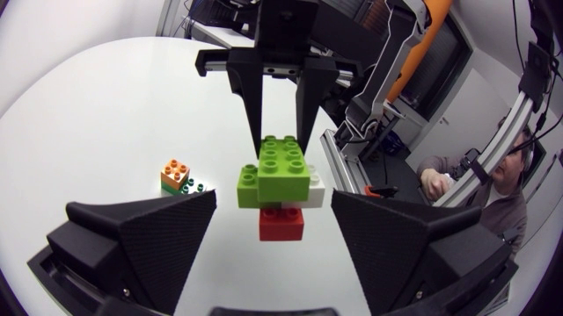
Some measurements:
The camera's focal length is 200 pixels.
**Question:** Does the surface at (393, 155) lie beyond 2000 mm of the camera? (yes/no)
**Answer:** yes

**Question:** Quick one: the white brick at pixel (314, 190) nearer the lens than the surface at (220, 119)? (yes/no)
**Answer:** yes

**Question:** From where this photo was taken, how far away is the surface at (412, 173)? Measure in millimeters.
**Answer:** 2590 mm

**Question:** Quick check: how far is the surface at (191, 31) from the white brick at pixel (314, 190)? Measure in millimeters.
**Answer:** 1409 mm

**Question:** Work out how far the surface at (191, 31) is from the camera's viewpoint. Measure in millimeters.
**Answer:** 1136 mm

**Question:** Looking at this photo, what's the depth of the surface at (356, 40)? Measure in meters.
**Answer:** 1.651 m

